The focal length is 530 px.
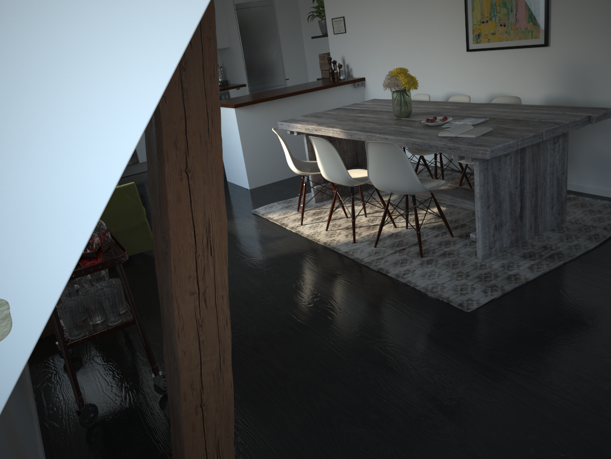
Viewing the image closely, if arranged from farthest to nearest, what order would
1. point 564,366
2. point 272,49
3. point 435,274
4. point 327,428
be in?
1. point 272,49
2. point 435,274
3. point 564,366
4. point 327,428

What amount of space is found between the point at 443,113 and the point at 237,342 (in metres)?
2.33

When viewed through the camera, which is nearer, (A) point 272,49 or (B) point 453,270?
(B) point 453,270

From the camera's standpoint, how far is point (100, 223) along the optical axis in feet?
8.09

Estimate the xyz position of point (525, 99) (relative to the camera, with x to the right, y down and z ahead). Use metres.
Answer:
(1.83, -1.08, 4.41)

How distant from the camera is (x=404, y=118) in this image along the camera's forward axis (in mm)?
4020

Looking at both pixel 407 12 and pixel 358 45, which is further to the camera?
pixel 358 45

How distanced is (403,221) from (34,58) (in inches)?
147

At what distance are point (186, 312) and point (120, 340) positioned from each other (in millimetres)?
1892

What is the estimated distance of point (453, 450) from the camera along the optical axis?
6.31 ft

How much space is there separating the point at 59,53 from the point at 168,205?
2.24ft

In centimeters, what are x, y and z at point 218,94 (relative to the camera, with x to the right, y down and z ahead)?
(-21, -32, 127)

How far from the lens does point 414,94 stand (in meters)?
5.51

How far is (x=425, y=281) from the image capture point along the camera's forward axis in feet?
10.4

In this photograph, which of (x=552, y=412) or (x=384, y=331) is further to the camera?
(x=384, y=331)

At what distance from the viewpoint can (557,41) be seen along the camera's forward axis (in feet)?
13.2

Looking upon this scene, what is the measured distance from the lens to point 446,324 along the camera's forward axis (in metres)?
2.71

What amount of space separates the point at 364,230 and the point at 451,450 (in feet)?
7.61

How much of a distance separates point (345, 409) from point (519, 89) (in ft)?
11.0

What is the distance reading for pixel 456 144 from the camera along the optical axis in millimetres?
2995

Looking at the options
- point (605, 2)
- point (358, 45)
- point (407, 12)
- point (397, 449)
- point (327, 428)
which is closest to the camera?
point (397, 449)

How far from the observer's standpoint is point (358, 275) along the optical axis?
3.38 metres

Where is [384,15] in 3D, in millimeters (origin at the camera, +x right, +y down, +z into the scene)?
(830, -2240, 5555)
